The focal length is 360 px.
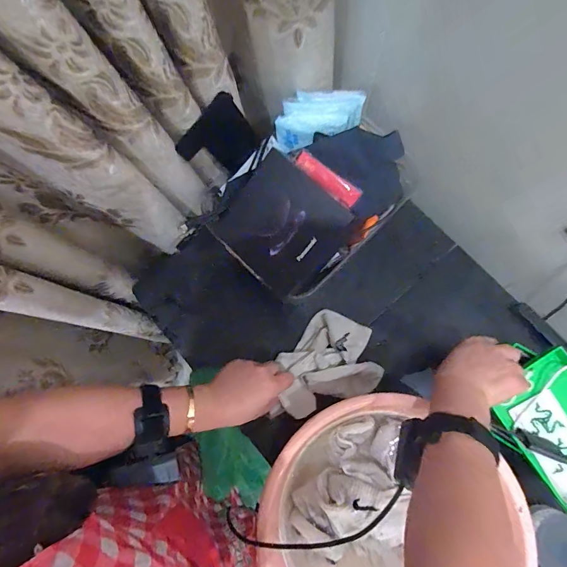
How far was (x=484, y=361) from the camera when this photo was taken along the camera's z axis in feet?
1.282

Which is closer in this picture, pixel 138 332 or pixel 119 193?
pixel 119 193

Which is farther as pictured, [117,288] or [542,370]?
[117,288]

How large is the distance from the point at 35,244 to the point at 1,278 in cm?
7.4

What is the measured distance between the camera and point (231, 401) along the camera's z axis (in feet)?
1.386

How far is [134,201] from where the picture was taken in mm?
416

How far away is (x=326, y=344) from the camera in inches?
20.48

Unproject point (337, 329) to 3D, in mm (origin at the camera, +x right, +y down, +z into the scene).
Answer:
(78, 67, 526)

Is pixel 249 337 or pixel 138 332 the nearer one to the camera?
pixel 249 337

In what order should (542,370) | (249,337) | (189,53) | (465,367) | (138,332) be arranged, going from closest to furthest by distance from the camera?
(189,53) < (465,367) < (542,370) < (249,337) < (138,332)

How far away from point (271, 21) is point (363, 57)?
0.147 m

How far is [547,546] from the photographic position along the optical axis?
423 mm

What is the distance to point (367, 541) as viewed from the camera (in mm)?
443

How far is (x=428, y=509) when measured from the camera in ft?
0.949

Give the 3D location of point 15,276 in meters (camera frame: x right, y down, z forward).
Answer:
(-0.248, -0.006, 0.335)

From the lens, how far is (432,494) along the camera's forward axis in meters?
0.298

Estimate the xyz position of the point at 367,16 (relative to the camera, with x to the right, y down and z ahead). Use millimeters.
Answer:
(97, -306, 415)

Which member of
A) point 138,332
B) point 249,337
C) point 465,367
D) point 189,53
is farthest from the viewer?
point 138,332

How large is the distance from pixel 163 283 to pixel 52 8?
38.1 centimetres

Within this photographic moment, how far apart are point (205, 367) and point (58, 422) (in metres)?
0.234

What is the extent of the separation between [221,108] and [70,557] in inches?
16.83

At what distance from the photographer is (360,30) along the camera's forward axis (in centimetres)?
43.2

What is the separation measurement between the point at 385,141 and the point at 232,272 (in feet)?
0.925
